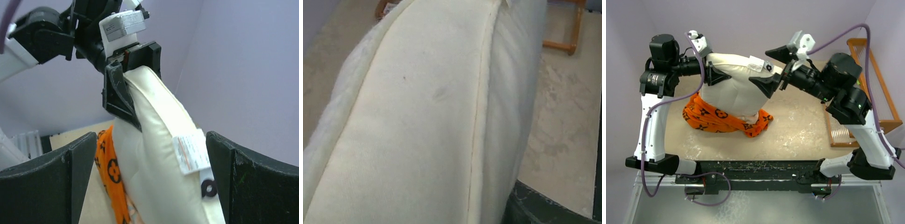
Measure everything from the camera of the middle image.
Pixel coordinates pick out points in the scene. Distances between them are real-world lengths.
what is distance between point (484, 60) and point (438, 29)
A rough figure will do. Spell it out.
Nineteen millimetres.
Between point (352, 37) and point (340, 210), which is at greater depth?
Point (352, 37).
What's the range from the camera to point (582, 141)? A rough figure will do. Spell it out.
Six hundred forty-six millimetres.
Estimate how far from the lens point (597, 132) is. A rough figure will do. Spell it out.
Six hundred fifty-six millimetres.
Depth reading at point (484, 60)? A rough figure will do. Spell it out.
One hundred millimetres.
